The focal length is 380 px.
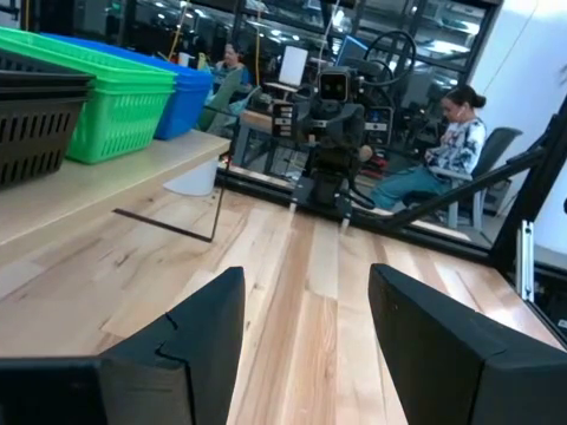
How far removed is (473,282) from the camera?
2.150ft

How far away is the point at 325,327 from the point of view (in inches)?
16.49

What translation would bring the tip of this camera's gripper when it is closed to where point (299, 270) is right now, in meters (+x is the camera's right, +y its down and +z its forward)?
(0.015, 0.060, 0.418)

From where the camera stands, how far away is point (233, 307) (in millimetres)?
86

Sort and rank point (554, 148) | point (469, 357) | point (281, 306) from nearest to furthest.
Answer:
point (469, 357)
point (281, 306)
point (554, 148)

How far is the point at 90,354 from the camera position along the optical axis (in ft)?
0.978

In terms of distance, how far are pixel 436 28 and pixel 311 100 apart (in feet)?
11.655

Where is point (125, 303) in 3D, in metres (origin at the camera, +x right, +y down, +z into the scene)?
(-0.154, 0.089, 0.366)

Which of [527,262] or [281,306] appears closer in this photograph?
[281,306]

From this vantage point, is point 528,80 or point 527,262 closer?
point 527,262

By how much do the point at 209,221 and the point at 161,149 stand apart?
0.249 meters

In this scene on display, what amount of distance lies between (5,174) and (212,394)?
181mm

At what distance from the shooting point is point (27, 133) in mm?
191

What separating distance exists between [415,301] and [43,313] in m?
0.348

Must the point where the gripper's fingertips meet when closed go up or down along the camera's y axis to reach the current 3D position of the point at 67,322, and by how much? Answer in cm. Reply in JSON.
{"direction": "down", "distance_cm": 7.6}

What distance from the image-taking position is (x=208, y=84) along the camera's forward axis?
0.435m

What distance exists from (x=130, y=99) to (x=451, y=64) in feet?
12.609

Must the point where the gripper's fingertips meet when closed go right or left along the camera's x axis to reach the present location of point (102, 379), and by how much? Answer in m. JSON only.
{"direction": "left", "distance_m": 0.024}

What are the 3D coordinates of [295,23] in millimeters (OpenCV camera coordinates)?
(108, -1691, 3417)

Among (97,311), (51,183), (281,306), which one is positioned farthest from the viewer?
(281,306)

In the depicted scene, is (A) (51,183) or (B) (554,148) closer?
(A) (51,183)

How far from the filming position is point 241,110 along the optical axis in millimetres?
671

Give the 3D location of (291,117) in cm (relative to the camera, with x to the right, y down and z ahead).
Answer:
(1.1, -14.7, 59.5)

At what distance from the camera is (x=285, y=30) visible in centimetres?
343.2

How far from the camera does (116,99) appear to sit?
259 mm

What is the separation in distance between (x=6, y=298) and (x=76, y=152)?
0.550 feet

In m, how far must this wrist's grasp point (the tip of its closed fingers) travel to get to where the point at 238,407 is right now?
0.227
